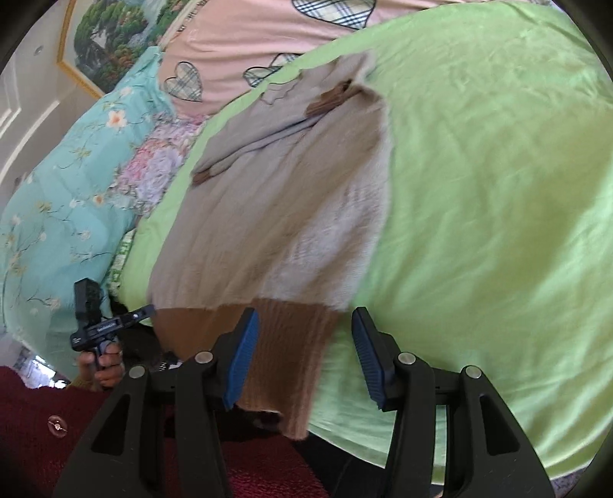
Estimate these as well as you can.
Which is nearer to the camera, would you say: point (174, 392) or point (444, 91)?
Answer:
Point (174, 392).
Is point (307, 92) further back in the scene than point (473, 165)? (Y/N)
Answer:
Y.
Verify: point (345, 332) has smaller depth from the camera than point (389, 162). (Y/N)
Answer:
Y.
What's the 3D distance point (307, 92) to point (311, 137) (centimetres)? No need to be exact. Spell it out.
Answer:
Nineteen centimetres.
